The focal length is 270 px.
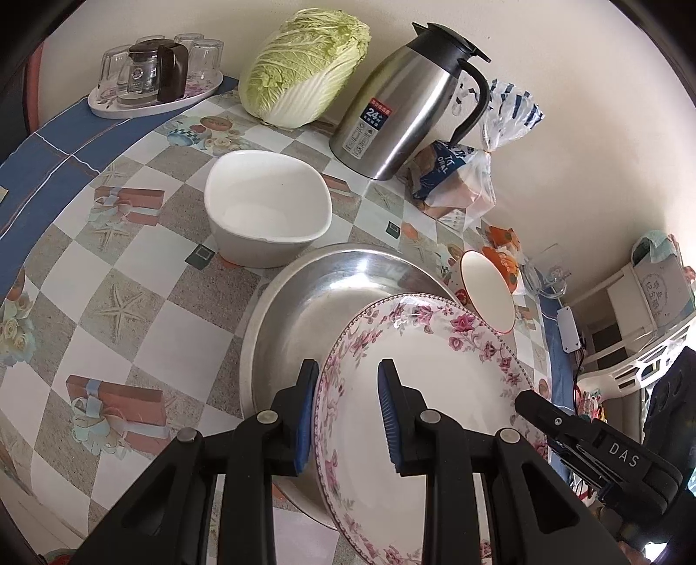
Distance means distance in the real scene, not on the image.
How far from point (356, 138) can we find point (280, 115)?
4.56 inches

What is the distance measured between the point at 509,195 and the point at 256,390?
592 mm

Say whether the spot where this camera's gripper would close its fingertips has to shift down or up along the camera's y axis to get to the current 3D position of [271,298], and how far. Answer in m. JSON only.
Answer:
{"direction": "up", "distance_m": 0.035}

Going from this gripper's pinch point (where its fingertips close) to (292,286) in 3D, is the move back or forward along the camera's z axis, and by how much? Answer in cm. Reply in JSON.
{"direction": "forward", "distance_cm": 4.8}

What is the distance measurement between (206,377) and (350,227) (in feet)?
0.738

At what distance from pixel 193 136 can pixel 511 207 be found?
0.618m

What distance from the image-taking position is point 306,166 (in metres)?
0.230

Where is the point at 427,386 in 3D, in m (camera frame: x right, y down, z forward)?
(0.053, 0.057, 0.162)

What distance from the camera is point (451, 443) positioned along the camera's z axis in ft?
0.211

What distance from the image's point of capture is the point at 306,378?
10.5 centimetres

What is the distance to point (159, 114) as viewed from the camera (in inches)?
9.70

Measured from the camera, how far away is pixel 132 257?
0.175 metres

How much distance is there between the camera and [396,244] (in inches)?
13.05

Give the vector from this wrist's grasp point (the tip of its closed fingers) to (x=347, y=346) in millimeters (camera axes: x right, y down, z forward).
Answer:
(0, -11, 1)

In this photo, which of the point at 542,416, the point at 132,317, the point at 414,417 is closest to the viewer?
the point at 414,417

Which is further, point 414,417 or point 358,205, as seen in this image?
point 358,205

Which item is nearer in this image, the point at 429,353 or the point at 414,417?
the point at 414,417

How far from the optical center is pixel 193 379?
16.6cm

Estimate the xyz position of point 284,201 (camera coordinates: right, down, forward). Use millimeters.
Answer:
(-64, -101, 258)

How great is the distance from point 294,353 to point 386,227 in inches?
8.78

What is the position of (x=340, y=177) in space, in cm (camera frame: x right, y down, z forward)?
(-0.9, -17.1, 34.7)

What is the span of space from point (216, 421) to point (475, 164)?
17.16 inches

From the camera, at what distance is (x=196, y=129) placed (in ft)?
0.870

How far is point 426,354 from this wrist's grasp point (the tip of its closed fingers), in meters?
0.068

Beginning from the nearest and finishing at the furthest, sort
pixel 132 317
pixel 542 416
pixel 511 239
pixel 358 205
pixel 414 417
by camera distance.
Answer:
pixel 414 417 < pixel 542 416 < pixel 132 317 < pixel 358 205 < pixel 511 239

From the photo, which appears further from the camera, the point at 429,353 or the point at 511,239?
the point at 511,239

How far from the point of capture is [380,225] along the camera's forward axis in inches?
13.14
